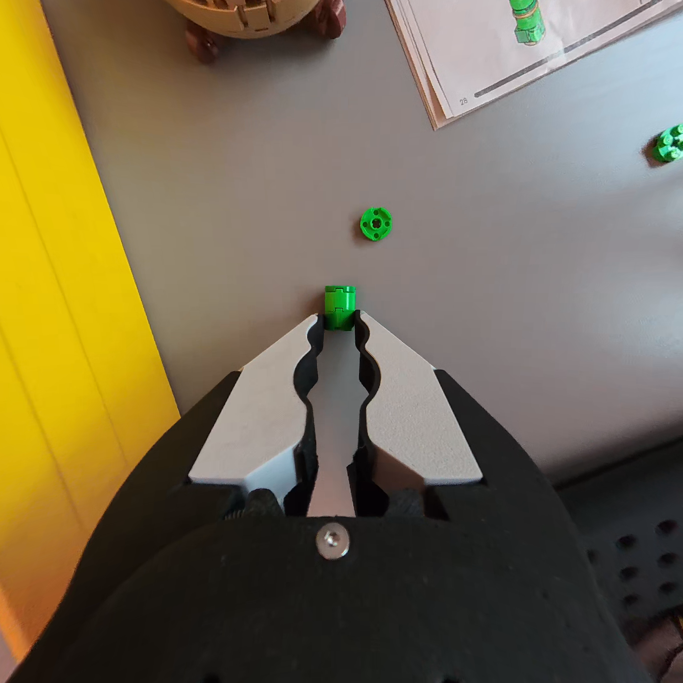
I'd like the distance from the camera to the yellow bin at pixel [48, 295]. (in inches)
About 3.8 in
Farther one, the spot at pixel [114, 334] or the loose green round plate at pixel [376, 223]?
The loose green round plate at pixel [376, 223]
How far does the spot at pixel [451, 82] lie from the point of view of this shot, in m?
About 0.139 m
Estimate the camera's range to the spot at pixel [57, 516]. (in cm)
About 8.3 cm
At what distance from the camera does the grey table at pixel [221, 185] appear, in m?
About 0.146 m
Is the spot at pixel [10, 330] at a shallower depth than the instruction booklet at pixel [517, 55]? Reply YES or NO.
YES
